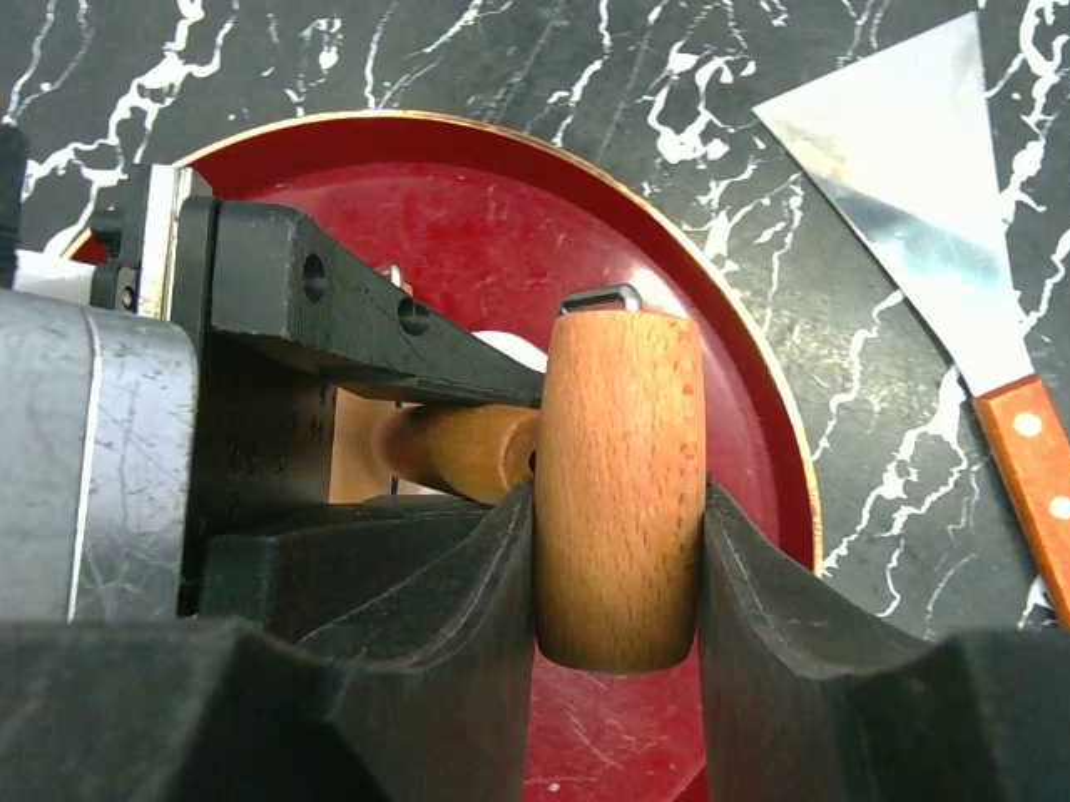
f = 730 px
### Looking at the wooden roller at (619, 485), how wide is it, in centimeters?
Roughly 2.9 centimeters.

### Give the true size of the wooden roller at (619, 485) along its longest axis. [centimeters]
Roughly 5.9 centimeters.

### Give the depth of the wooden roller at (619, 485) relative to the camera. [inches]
Roughly 4.6 inches.

